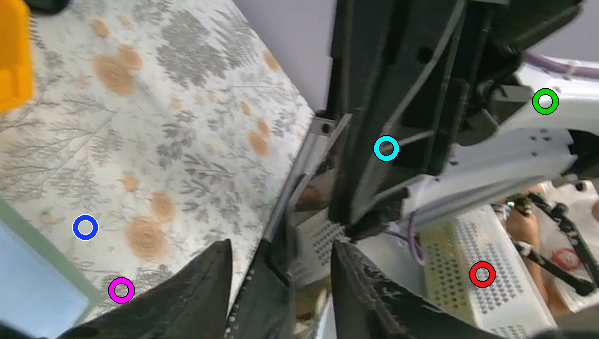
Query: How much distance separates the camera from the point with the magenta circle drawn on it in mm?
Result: about 339 millimeters
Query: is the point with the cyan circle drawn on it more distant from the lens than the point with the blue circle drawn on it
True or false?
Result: false
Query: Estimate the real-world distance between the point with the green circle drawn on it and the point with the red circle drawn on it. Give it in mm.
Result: about 537 millimeters
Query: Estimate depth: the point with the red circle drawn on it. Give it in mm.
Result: about 821 millimeters
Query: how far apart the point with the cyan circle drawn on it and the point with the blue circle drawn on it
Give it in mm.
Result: about 254 millimeters
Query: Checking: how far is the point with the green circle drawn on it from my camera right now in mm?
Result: about 367 millimeters
